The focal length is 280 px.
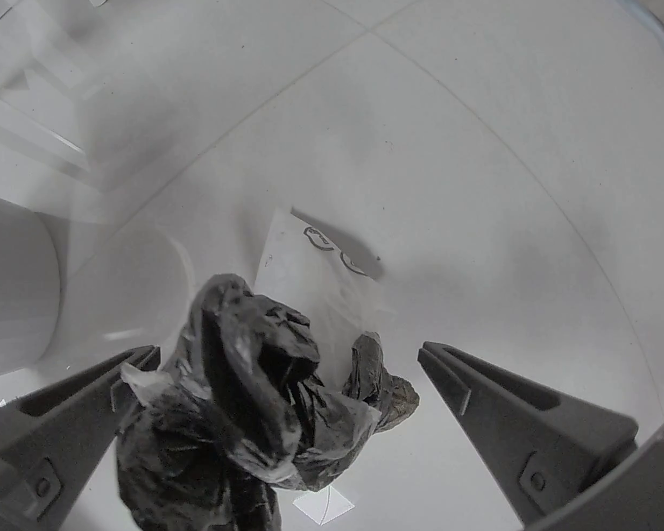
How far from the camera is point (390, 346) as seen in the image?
0.714ft

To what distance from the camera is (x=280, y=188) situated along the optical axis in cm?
21.6

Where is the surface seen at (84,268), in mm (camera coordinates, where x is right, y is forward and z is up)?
(-229, 201, -13)

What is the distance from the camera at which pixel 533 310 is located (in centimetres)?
22.7

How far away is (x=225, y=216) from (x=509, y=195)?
25.0cm

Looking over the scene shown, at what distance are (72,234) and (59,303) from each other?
0.071 m

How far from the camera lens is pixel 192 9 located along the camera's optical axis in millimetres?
218

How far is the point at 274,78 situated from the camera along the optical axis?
22.0cm

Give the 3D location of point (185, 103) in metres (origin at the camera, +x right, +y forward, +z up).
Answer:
(-0.139, 0.214, 0.153)

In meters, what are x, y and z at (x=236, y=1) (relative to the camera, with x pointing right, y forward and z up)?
(-0.103, 0.222, 0.306)

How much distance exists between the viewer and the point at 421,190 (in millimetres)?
224

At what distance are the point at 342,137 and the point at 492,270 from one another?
0.170 metres

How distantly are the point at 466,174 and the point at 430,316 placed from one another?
0.406 ft

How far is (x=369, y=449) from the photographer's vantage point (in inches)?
8.44

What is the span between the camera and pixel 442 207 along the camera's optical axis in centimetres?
22.4

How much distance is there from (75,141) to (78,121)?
0.091ft

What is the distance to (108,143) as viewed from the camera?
207mm

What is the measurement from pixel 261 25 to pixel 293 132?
146mm
